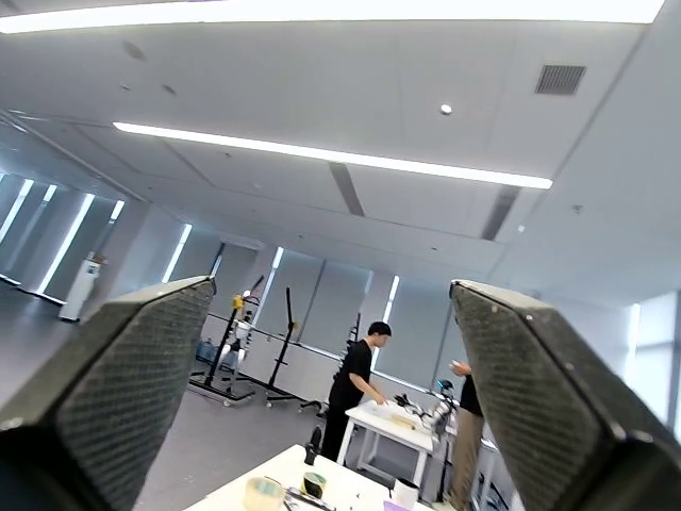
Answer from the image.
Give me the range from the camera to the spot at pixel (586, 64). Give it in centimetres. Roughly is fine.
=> Seen from the camera, the spot at pixel (586, 64) lies at a depth of 138 centimetres.
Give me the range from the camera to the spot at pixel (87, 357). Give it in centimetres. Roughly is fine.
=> Seen from the camera, the spot at pixel (87, 357) lies at a depth of 5 centimetres.
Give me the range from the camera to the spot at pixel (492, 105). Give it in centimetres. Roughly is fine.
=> Seen from the camera, the spot at pixel (492, 105) lies at a depth of 172 centimetres.
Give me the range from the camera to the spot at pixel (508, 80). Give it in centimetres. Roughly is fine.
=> Seen from the camera, the spot at pixel (508, 80) lies at a depth of 156 centimetres.
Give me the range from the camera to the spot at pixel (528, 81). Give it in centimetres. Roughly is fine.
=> Seen from the camera, the spot at pixel (528, 81) lies at a depth of 154 centimetres.
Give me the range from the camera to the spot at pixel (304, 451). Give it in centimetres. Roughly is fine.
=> Seen from the camera, the spot at pixel (304, 451) lies at a depth of 130 centimetres.
